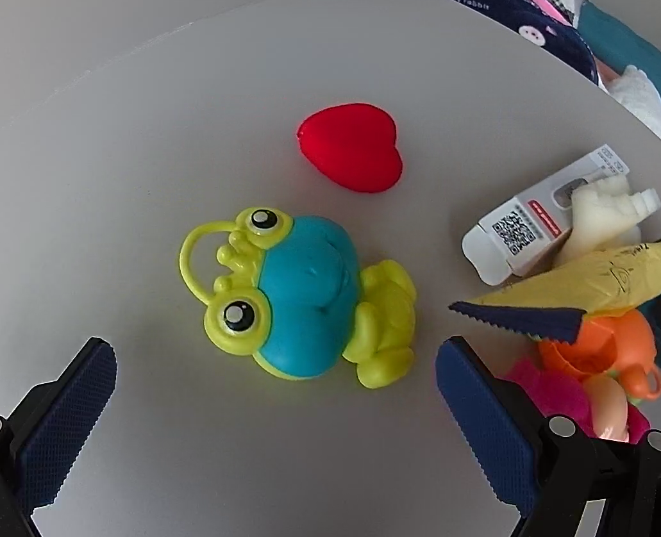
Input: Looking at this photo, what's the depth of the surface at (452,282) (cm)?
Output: Roughly 16.0 cm.
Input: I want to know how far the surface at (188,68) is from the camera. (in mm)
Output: Roughly 202 mm.
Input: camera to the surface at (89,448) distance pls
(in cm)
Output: Roughly 9.7 cm.
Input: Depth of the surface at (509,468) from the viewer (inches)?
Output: Roughly 2.8 in.
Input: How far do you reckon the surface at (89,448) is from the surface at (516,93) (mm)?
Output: Roughly 345 mm.
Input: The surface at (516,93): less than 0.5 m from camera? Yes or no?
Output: Yes.
